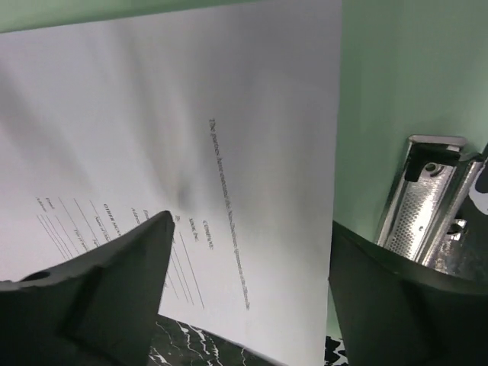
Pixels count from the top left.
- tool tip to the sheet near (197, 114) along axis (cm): 3.4
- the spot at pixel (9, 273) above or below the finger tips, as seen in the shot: below
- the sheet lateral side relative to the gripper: left
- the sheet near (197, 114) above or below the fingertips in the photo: above
